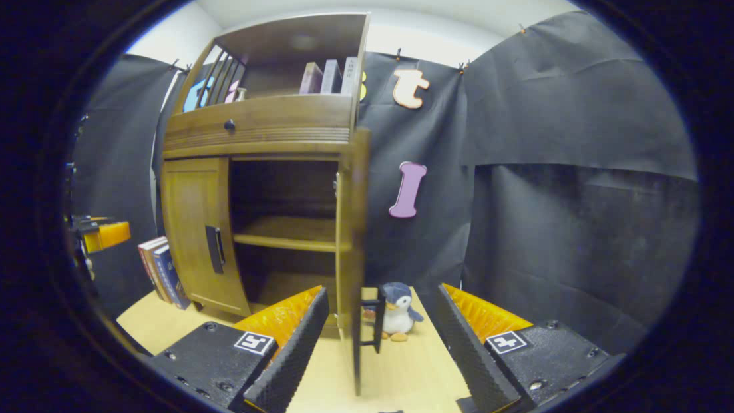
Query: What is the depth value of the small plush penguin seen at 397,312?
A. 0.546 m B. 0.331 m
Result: A. 0.546 m
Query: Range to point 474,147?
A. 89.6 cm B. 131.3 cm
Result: A. 89.6 cm
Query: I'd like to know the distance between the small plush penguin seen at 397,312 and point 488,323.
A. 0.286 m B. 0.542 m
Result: B. 0.542 m
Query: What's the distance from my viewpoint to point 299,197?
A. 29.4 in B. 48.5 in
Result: A. 29.4 in
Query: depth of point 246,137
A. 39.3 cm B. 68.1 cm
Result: A. 39.3 cm
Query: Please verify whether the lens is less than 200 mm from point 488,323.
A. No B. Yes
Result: B. Yes
